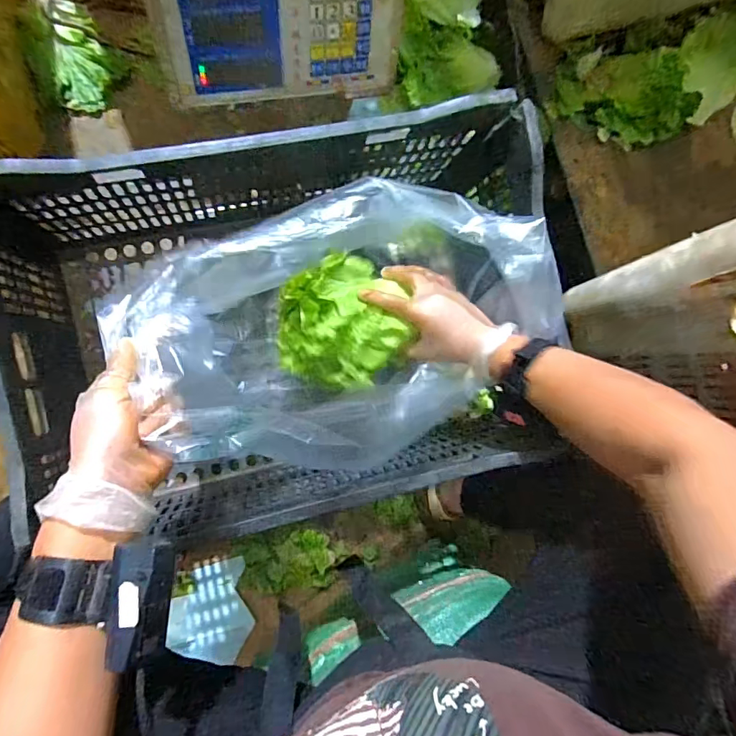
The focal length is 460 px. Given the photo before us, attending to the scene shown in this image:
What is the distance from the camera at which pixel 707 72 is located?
730mm

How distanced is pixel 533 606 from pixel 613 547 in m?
0.106

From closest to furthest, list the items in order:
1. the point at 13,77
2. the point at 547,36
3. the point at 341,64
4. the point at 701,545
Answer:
1. the point at 701,545
2. the point at 341,64
3. the point at 13,77
4. the point at 547,36

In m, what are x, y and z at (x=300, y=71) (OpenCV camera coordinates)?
(-0.071, -0.305, 0.463)

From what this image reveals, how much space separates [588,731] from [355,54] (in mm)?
556

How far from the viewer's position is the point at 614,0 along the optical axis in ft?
2.079

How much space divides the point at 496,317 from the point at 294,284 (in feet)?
0.785

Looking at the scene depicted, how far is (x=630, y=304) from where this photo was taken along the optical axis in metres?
0.574

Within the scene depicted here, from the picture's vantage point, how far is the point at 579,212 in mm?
744

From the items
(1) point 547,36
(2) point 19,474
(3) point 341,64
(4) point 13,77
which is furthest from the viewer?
(1) point 547,36

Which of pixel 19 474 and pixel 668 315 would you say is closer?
pixel 19 474

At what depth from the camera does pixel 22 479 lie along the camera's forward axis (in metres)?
0.414

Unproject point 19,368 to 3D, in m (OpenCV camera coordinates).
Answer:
(-0.355, 0.000, 0.439)

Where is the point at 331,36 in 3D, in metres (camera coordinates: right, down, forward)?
(-0.038, -0.327, 0.448)

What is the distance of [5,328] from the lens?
0.428m

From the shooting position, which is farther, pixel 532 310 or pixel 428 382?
pixel 428 382

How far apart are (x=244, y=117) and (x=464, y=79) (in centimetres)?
37.9

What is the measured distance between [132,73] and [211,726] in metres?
0.849

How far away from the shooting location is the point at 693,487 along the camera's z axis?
12.24 inches

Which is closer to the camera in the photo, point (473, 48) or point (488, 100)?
point (488, 100)

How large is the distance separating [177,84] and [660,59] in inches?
27.61

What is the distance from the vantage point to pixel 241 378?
0.641 meters

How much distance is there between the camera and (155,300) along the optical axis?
0.370m
